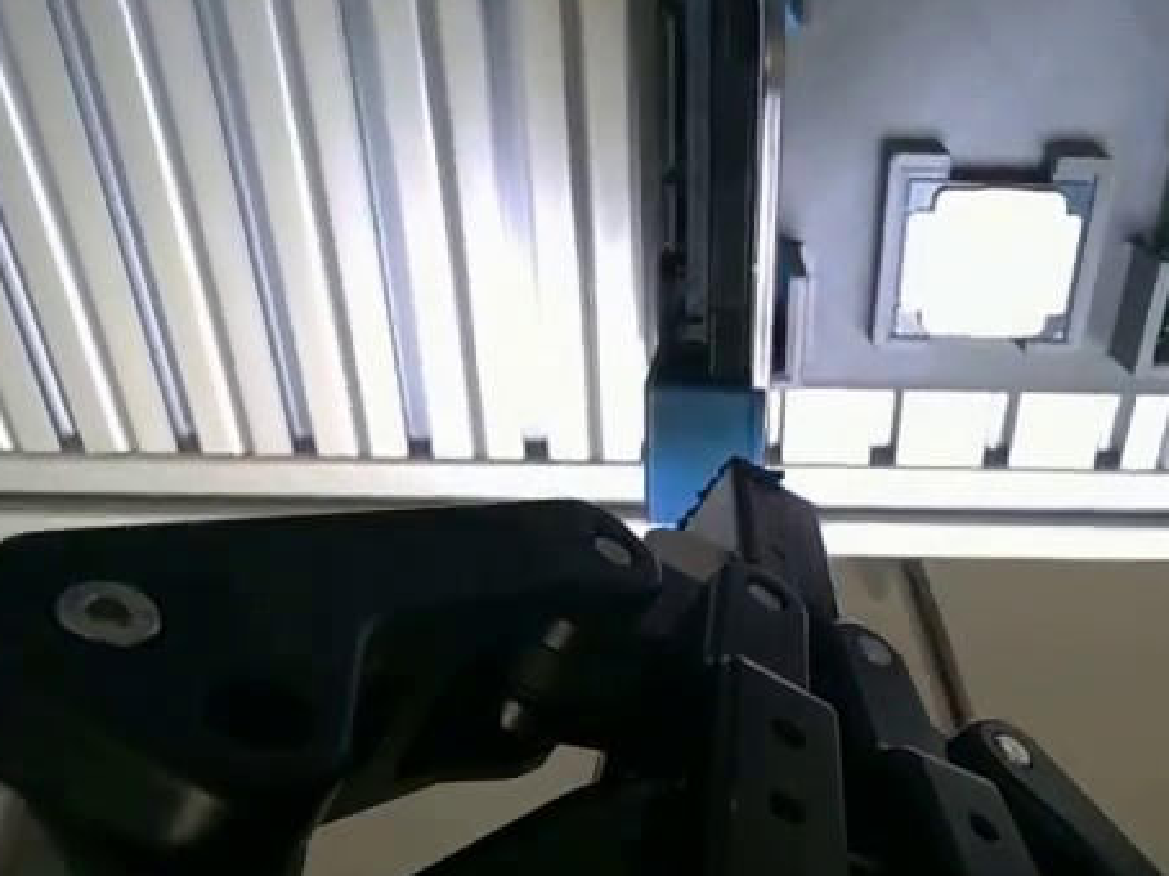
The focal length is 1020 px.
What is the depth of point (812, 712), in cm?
10.0
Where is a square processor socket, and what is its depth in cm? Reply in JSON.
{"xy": [984, 261], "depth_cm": 29.6}
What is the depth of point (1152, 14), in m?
0.27
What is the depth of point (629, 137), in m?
0.30
